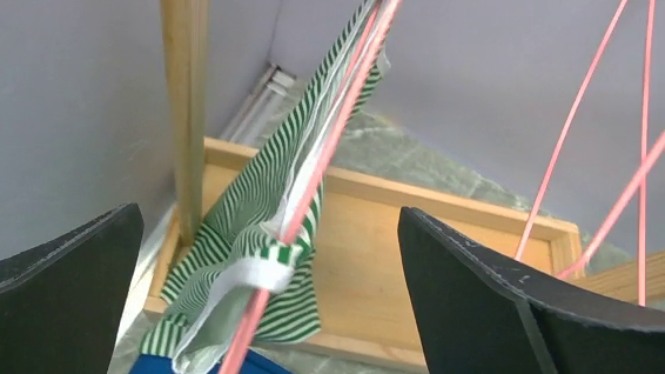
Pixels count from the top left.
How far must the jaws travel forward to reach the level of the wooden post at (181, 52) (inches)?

5.7 in

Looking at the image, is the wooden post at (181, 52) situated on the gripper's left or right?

Left

